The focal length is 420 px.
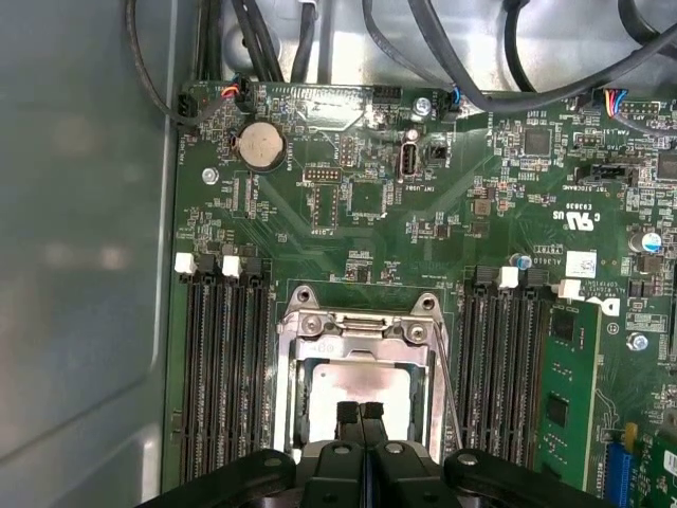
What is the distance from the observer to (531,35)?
197 mm

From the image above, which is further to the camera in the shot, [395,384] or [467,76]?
[395,384]

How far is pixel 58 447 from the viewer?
13.0 centimetres

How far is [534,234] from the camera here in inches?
7.30

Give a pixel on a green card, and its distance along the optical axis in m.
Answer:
(566, 393), 0.163 m

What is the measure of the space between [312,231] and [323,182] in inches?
0.89

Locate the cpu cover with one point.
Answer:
(359,329)

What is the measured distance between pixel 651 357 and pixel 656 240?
0.05m

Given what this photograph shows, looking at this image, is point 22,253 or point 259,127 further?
point 259,127

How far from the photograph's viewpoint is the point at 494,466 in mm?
104

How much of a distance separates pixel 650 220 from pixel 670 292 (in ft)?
0.11

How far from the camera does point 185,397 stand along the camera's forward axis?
0.19 m

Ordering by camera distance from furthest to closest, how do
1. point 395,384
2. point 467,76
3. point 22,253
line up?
point 395,384 > point 467,76 > point 22,253

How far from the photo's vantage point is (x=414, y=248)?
0.19m

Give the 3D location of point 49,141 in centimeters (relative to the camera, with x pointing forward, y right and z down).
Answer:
(11.7, -8.1, -3.3)

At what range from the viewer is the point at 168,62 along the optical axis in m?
0.18

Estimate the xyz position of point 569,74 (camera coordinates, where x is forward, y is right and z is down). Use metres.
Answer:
(0.196, 0.111, -0.087)

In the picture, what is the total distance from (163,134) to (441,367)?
16.1 cm

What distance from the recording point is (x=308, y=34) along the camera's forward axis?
0.667 ft
